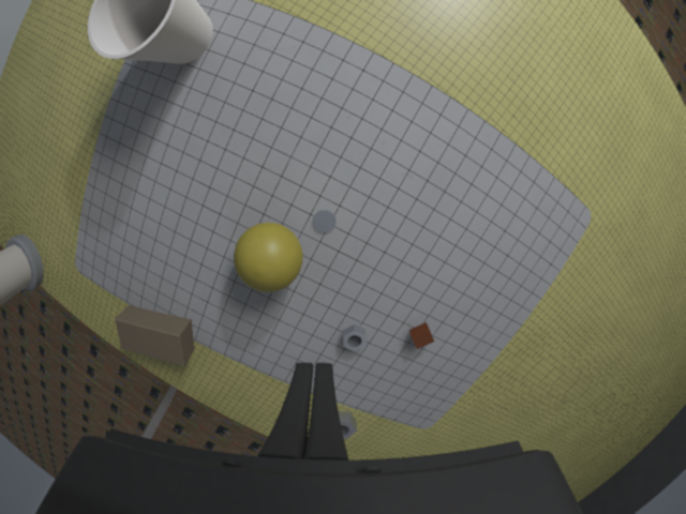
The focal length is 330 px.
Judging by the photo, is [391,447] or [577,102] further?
[391,447]

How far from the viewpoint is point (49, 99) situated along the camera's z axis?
0.26 meters

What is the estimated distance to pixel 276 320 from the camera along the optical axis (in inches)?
14.53

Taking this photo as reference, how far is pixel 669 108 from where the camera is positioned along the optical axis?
0.26 meters

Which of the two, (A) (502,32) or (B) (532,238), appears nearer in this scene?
(A) (502,32)

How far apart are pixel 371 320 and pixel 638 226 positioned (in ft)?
1.33

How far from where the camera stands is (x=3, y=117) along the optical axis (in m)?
0.26

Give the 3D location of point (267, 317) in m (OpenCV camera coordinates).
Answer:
(-0.088, 0.070, 0.368)

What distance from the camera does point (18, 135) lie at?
0.27 metres

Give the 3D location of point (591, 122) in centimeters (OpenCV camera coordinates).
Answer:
(29.1, -15.8, 28.1)

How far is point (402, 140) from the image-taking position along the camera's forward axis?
0.977ft

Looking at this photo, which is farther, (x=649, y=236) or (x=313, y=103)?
(x=649, y=236)

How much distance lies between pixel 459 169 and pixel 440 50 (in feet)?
0.40

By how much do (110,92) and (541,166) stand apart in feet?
1.61

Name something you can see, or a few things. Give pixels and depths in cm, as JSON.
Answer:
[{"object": "coin", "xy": [324, 221], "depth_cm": 32.5}, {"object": "nut", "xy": [356, 343], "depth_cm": 37.2}, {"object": "cup", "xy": [140, 21], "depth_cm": 20.9}, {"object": "block", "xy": [421, 335], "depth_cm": 35.6}, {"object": "ball", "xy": [268, 257], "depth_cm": 27.3}]

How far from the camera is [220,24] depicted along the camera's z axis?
251 mm

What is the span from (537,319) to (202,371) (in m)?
0.46

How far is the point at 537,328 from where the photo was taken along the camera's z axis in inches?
14.88
